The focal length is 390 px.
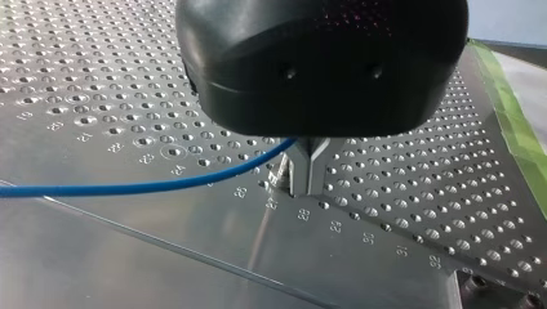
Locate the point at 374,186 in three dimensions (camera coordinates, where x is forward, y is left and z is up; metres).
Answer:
(0.274, -0.068, -0.014)

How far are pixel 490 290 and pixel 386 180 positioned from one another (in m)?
0.097

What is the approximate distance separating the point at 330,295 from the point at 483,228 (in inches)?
5.39

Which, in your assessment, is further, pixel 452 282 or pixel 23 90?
pixel 23 90

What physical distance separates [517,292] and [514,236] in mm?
62

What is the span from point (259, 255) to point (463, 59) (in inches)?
21.61

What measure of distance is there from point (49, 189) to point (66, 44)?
18.2cm

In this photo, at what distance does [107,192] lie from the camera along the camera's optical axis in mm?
207

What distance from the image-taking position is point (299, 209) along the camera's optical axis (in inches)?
9.24

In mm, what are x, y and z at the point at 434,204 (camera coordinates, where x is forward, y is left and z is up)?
(274, -109, -26)

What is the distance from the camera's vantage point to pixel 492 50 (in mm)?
725

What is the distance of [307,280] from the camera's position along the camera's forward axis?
0.194 metres

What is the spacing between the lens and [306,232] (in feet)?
0.724

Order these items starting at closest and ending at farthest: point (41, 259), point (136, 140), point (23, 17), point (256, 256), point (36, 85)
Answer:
point (41, 259) < point (256, 256) < point (136, 140) < point (36, 85) < point (23, 17)

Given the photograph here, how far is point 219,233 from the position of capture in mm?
204

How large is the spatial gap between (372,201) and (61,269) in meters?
0.180

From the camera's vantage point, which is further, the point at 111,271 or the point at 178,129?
the point at 178,129

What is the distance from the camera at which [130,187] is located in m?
0.215

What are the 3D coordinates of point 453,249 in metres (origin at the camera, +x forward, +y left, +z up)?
(0.241, -0.107, -0.051)

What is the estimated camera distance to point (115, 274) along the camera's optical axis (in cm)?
17.0

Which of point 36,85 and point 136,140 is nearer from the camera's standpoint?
point 136,140

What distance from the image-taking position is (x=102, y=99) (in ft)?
0.918

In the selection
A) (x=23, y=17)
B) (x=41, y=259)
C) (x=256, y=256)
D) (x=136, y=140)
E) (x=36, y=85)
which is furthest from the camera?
(x=23, y=17)
